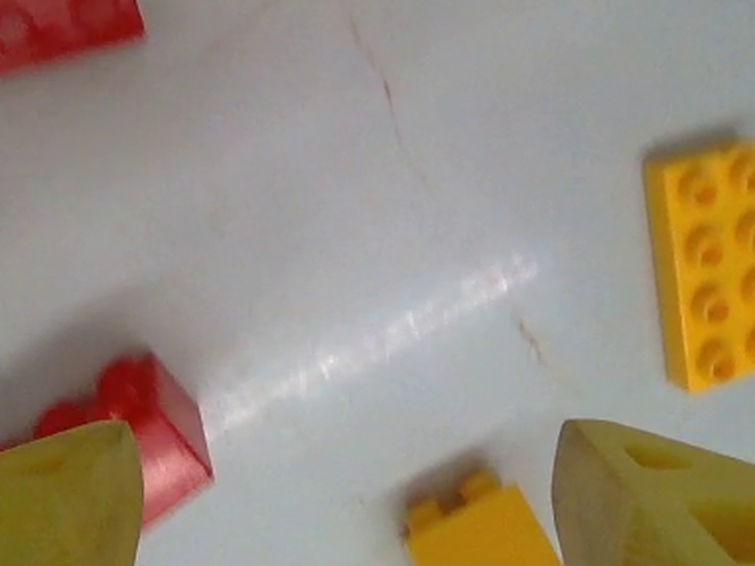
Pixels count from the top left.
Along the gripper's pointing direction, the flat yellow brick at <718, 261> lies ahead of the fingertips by 103 mm.
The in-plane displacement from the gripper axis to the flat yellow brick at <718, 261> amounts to 98 mm to the right and 36 mm down.
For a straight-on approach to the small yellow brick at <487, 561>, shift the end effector 35 mm to the right and 91 mm down.
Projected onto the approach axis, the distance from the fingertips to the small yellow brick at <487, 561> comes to 56 mm.
